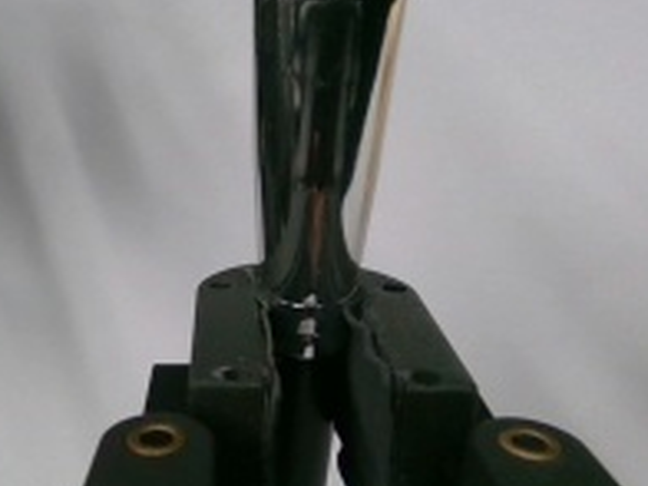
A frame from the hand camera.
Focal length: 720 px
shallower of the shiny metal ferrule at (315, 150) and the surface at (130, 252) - The shiny metal ferrule at (315, 150)
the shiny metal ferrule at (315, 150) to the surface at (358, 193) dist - 0.9 cm
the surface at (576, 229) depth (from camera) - 23.5 cm
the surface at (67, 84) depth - 30.2 cm
